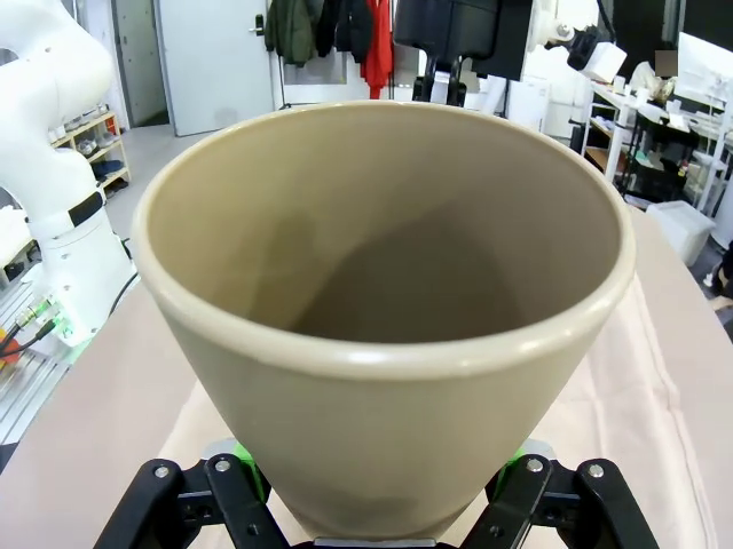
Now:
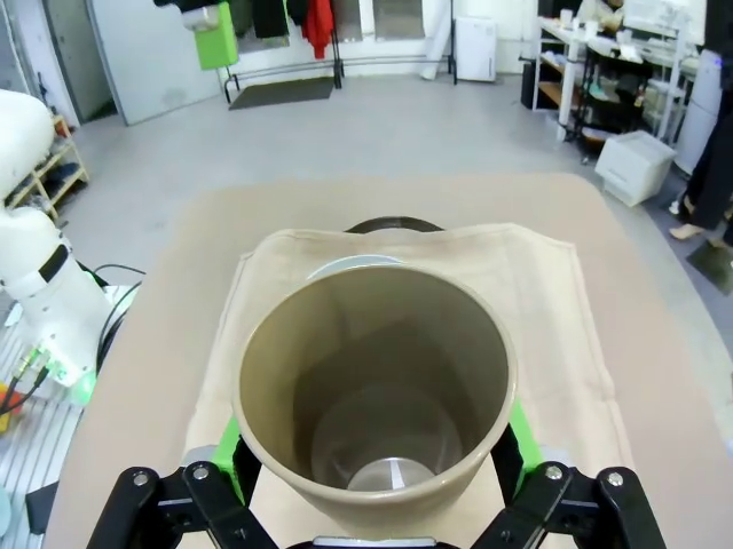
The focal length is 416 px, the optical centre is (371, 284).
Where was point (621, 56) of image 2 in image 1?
[669, 124]
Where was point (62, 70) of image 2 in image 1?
[121, 70]
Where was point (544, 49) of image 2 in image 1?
[594, 114]
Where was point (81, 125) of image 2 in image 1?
[131, 128]
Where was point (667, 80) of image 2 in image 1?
[711, 153]
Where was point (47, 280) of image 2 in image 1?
[75, 224]
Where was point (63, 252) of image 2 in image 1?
[97, 200]
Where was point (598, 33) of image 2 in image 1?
[648, 101]
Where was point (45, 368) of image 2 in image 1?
[51, 322]
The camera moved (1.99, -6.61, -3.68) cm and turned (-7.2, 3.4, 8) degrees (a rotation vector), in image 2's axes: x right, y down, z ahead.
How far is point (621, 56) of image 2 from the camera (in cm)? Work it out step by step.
Match in image 1: (669, 124)
Lens distortion: too large to triangulate
Depth by eye: about 176.4 cm
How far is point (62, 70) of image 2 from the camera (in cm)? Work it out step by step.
Match in image 1: (121, 70)
Lens distortion: too large to triangulate
Depth by eye: about 325.2 cm
